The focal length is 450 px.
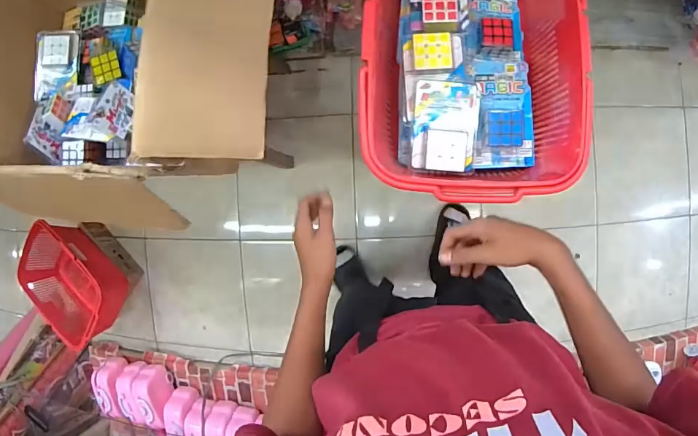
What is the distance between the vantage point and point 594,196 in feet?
4.326

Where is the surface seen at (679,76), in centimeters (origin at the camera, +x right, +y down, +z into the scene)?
(119.7, -49.0, 124.5)

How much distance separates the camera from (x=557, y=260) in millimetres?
442

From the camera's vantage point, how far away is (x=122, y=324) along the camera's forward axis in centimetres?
162.5

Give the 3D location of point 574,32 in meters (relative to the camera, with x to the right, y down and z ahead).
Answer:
(0.293, -0.240, 0.498)

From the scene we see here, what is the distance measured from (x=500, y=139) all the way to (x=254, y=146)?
343mm

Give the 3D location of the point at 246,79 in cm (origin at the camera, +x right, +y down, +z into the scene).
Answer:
(-12.5, -16.1, 50.7)

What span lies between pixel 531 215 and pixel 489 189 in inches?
34.46

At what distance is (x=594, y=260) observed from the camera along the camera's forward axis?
4.357 ft

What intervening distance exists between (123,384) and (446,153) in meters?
1.417

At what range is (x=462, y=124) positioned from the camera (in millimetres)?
627

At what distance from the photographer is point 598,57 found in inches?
50.45

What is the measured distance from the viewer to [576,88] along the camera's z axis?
50.3 centimetres

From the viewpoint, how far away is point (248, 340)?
1.543m

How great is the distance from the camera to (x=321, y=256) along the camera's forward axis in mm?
587
